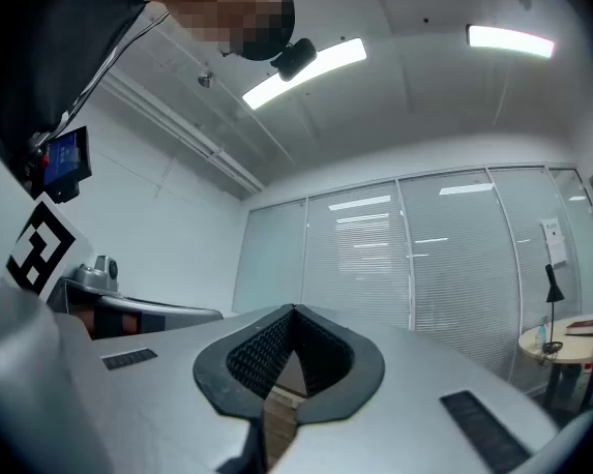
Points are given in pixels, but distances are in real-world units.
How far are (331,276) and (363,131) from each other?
2160 millimetres

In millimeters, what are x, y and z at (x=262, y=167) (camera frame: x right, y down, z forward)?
(-685, -1399, 2912)

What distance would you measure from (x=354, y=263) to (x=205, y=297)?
196.0 cm

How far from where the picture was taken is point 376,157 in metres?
1.775

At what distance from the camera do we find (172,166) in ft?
5.704

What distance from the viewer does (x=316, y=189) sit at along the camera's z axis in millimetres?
2081

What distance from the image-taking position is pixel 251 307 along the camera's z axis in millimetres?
1987

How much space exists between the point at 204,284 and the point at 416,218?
267.2 centimetres

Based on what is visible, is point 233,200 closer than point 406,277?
No

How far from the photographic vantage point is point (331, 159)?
6.970 feet

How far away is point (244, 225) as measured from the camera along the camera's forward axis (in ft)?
8.484

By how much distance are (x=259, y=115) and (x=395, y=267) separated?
288.5 centimetres

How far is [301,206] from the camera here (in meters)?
2.128

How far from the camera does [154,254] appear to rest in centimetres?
147.4

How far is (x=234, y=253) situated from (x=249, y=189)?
3.716 ft

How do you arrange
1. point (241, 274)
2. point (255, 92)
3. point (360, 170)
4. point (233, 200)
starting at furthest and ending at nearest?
point (233, 200) → point (241, 274) → point (360, 170) → point (255, 92)

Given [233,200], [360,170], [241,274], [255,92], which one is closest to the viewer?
[255,92]

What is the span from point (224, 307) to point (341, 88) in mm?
3702

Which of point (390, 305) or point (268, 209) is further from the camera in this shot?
point (268, 209)

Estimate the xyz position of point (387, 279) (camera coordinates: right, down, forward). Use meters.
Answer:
(0.853, 0.411, 1.340)

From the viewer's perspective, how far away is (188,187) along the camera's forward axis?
6.399ft

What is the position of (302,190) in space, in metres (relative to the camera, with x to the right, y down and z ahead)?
(0.091, -0.665, 2.195)

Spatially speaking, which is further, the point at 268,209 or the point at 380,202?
the point at 268,209
